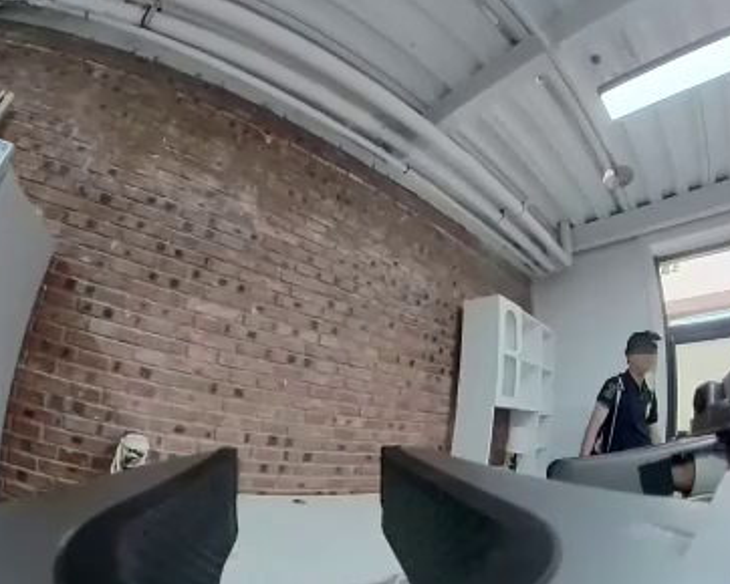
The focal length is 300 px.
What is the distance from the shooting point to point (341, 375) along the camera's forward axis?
4.525 ft

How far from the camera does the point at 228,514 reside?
76mm

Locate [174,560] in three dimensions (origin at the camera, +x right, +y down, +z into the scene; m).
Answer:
(-0.043, 0.066, 0.049)

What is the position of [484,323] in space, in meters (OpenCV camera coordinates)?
(0.725, 0.182, 1.822)

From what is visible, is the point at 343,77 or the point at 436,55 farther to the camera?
the point at 436,55

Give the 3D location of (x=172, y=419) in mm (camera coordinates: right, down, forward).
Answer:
(-675, 460, 893)

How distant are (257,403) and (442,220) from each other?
1666 millimetres

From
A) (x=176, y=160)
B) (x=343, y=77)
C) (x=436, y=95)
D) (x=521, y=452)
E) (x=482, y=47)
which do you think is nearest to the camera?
(x=176, y=160)

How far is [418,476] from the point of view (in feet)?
0.25

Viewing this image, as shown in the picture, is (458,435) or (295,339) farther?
(458,435)

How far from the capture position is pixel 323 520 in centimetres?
92.9

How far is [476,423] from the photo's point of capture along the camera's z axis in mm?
1654

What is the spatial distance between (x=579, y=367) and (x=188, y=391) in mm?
2773

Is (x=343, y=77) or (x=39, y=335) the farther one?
(x=343, y=77)

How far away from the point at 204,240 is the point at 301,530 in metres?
1.12

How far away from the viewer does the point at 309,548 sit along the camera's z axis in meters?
0.71

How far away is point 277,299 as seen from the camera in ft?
4.08

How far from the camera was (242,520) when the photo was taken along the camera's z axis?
2.536ft

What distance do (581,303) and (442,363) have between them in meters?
1.57

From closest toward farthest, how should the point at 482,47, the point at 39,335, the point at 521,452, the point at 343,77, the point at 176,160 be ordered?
the point at 39,335
the point at 176,160
the point at 343,77
the point at 482,47
the point at 521,452

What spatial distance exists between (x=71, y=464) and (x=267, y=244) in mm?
1139

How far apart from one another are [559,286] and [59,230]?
11.158 feet

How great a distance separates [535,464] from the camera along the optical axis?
2012 mm
